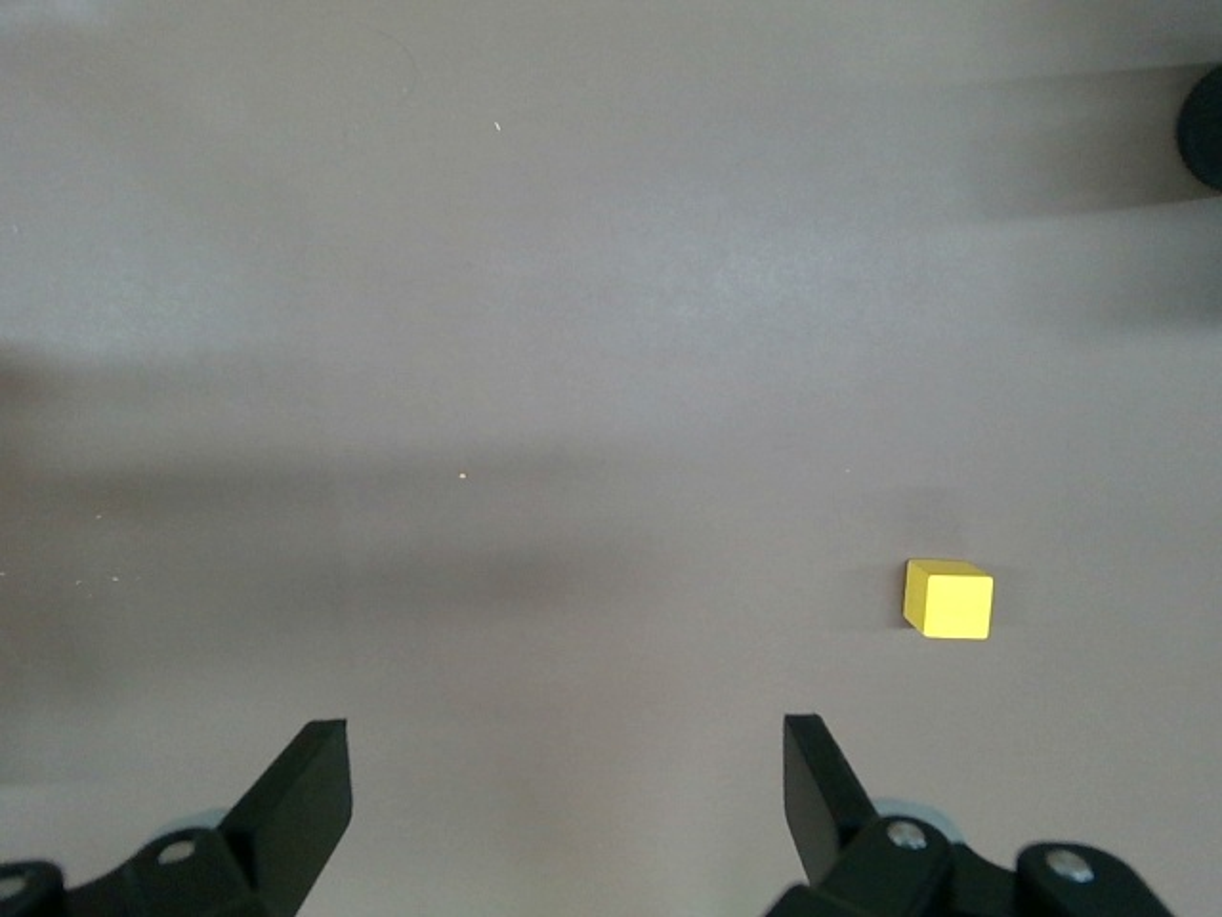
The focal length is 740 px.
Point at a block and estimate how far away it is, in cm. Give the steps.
Position in the image: (949, 598)
Edges: (903, 598), (991, 601)
Size in the image = √((991 − 903)² + (601 − 598)²) = 88 px
Actual size ≈ 6.5 cm
Depth = focal length × actual size ÷ size in the image = 740 × 6.5 ÷ 88 = 54.7 cm
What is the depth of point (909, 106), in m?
0.557
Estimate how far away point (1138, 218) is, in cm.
56.2
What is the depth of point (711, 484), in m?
0.603
